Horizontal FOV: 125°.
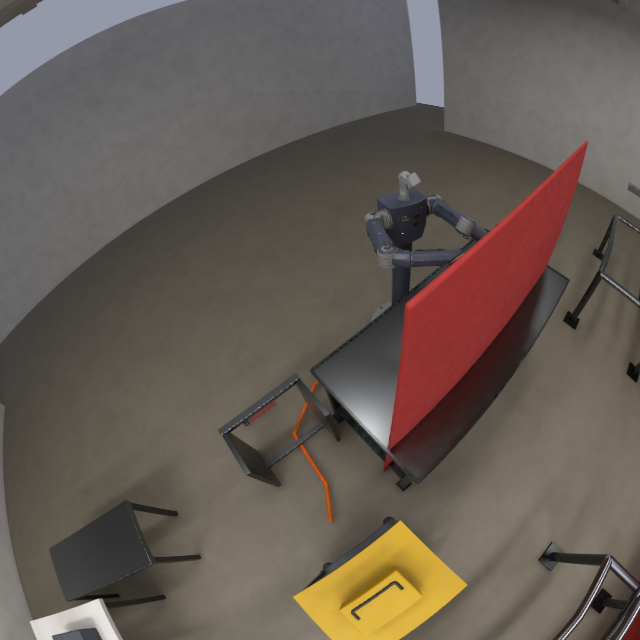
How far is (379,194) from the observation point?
4372mm

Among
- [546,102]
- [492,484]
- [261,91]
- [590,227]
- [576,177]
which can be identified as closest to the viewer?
[576,177]

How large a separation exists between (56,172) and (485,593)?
28.771ft

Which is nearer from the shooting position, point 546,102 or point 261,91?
point 546,102

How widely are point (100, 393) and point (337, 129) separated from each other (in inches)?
329.36

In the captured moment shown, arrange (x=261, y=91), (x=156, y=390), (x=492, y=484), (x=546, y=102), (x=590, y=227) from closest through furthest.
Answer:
(x=492, y=484) → (x=156, y=390) → (x=590, y=227) → (x=546, y=102) → (x=261, y=91)

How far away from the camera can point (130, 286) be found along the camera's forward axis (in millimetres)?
4116

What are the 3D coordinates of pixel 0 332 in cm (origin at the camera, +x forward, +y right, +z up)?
(427.3, -819.9, -32.1)

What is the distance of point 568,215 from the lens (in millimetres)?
3446

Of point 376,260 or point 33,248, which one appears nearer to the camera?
point 376,260

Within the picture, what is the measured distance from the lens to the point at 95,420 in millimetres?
2637

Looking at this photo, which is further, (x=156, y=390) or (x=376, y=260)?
(x=376, y=260)

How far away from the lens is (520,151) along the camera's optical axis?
4898 mm

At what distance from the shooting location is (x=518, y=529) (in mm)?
1430

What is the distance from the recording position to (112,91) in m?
3.59

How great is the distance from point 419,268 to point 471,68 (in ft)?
19.12

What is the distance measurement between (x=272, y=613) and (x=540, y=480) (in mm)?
2287

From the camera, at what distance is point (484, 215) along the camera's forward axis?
12.024ft

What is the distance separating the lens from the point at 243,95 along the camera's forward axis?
542.5cm

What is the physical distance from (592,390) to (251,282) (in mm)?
3994

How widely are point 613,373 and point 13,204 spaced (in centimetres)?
1007.2

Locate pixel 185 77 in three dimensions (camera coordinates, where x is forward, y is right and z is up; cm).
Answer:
(436.1, -293.2, 528.7)

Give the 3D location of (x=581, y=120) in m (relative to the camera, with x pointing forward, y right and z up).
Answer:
(3.162, 5.219, 3.982)
